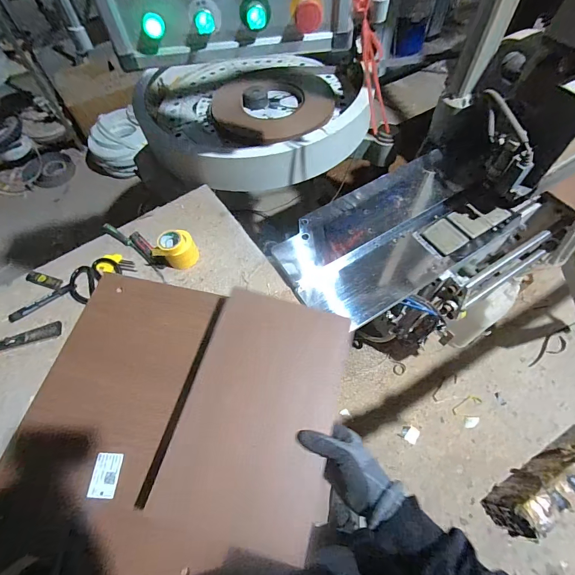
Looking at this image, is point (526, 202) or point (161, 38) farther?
point (526, 202)

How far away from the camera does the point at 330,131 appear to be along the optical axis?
770mm

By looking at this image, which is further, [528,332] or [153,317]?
[528,332]

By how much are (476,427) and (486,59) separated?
136.3 cm

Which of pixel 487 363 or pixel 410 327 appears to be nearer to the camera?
pixel 410 327

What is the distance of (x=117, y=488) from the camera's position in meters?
0.507

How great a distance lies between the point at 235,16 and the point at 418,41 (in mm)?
2405

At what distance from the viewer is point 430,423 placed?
1.440m

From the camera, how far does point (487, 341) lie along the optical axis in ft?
5.174

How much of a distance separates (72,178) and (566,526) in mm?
3038

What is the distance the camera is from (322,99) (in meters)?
0.934

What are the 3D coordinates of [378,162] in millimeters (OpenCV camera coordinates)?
(263, -362, 967)

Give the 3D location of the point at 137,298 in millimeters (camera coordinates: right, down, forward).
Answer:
(-294, 21, 654)

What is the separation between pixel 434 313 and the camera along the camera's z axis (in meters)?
0.725

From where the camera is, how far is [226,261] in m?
0.713

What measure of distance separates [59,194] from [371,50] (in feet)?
7.399

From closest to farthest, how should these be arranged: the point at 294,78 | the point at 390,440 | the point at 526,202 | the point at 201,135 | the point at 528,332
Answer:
the point at 526,202
the point at 201,135
the point at 294,78
the point at 390,440
the point at 528,332

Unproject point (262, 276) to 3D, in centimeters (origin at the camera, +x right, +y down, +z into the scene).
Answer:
(-5.1, -2.2, 68.5)

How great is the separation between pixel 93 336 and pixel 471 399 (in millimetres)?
1517

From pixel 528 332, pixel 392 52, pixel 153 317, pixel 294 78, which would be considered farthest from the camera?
pixel 392 52

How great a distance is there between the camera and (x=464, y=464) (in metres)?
1.349

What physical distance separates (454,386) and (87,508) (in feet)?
4.809

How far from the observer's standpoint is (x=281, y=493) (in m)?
0.482
